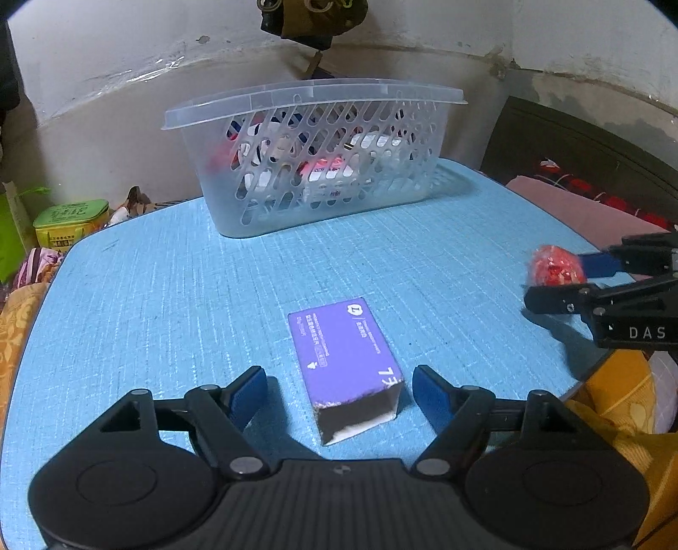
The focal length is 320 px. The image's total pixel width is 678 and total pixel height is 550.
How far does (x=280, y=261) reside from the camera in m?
0.25

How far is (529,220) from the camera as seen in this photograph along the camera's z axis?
310mm

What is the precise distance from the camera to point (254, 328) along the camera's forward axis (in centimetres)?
19.7

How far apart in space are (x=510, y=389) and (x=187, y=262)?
266mm

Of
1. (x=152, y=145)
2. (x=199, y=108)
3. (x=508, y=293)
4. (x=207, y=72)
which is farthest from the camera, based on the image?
(x=152, y=145)

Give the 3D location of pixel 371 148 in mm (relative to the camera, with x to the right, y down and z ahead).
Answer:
(30, -139, 264)

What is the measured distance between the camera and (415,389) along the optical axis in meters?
0.14

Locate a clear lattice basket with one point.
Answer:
(314, 91)

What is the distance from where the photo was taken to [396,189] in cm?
30.9

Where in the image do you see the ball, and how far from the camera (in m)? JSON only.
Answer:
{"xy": [555, 267], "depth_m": 0.173}

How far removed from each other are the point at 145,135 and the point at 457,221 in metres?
0.97

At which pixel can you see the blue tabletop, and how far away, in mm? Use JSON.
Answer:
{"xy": [170, 296], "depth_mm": 223}

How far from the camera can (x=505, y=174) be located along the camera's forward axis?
3.528 feet

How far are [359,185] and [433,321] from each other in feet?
0.52

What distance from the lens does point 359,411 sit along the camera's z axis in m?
0.12

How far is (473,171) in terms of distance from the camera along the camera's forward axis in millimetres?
424

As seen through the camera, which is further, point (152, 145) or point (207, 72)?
point (152, 145)

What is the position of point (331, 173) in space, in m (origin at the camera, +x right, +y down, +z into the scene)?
(-0.007, -0.115, 0.268)

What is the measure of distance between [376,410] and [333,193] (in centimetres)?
21.4

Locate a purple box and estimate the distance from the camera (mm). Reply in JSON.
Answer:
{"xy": [345, 360], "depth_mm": 130}

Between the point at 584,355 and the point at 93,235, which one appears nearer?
the point at 584,355
